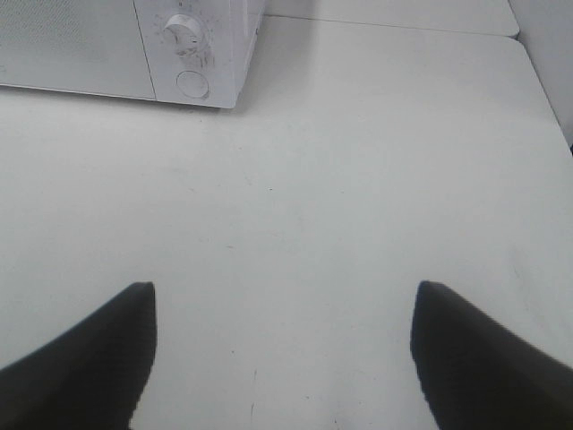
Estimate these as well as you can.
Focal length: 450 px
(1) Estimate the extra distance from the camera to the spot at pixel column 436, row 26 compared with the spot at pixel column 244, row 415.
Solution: My estimate is 36.3 cm.
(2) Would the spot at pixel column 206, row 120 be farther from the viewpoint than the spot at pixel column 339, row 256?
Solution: Yep
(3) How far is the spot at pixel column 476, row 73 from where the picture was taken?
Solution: 61.9 cm or so.
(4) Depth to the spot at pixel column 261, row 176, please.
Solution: It's 47.9 cm away.
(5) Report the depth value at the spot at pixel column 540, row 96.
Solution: Approximately 59.5 cm.
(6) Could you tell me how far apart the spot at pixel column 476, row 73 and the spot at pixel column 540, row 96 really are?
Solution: Looks like 8.5 cm.
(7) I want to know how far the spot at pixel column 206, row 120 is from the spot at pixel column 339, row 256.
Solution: 23.5 cm or so.
